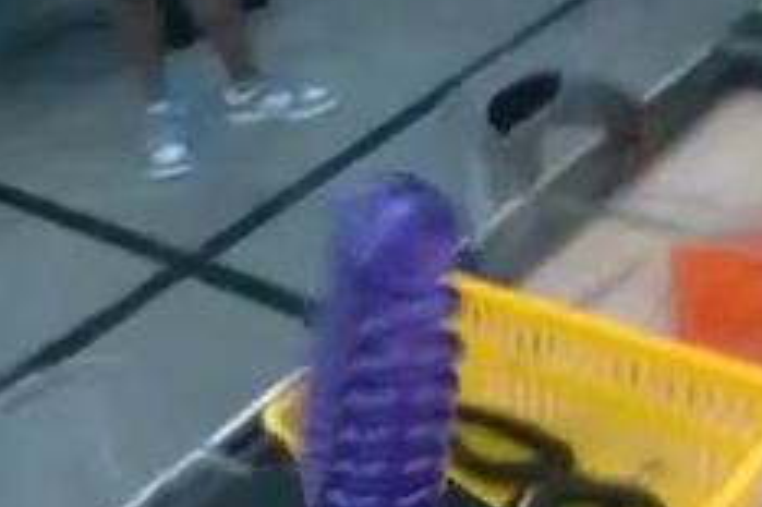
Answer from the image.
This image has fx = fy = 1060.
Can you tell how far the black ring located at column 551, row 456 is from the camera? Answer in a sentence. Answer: The camera is separated from the black ring located at column 551, row 456 by 0.410 m.
